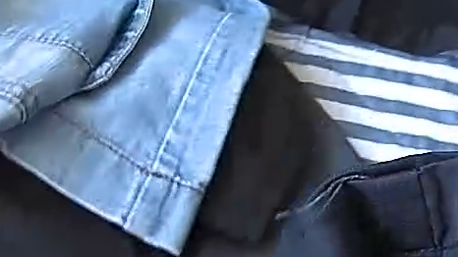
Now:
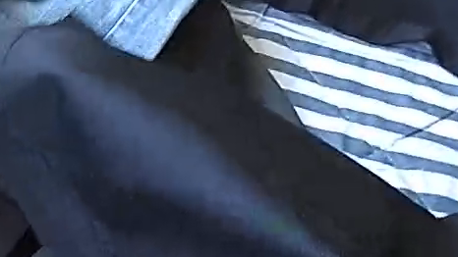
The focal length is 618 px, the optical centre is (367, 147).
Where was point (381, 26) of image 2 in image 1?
[422, 36]
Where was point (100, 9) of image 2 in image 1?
[160, 94]
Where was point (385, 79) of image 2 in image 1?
[432, 95]
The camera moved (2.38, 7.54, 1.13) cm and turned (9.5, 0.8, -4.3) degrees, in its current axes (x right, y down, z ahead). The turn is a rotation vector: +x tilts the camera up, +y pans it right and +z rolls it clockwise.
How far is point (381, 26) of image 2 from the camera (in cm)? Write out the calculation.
Same point in image 1: (422, 36)
Lens distortion: small
Corrected for the turn = (422, 36) rotated by (-9.5, -0.8, 4.3) degrees = (417, 144)
Parallax in y = 144 − 26 = 118 px
Pixels from centre = 144 − 147 = -3 px
Depth = (focal length × move down − pixels from centre × move ahead) ÷ parallax = (618 × 7.54 − (-3) × 1.13) ÷ 118 = (4659.72 − (-3.39)) ÷ 118 = 4663.11 ÷ 118 = 39.5 cm
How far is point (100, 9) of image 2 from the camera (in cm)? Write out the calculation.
Same point in image 1: (160, 94)
Lens distortion: too large to triangulate
Depth by eye ≈ 25.4 cm
